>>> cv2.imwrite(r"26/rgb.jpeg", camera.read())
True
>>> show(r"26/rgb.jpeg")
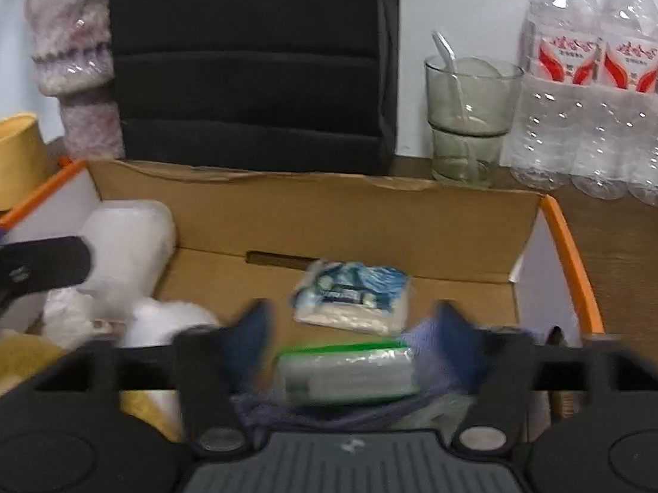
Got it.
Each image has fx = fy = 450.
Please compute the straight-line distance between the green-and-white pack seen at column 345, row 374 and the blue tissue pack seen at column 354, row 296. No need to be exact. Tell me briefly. Around 106 millimeters.
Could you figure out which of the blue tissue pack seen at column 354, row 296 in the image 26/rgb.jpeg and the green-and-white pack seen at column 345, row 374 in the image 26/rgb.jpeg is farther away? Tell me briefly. The blue tissue pack, by depth.
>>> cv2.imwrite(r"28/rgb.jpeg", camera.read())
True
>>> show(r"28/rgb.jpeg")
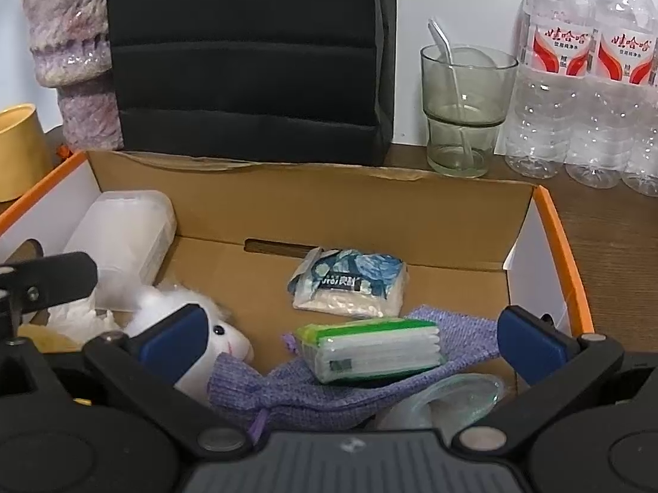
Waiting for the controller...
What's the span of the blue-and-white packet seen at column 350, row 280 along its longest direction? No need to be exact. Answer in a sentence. I make the blue-and-white packet seen at column 350, row 280 about 68 millimeters.
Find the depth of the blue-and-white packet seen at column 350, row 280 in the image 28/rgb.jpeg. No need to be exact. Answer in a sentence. It's 259 millimeters away.
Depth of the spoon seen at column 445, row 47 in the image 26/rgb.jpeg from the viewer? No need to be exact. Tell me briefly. Approximately 399 millimeters.
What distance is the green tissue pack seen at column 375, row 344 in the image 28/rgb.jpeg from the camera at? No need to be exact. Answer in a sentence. It's 161 millimeters away.
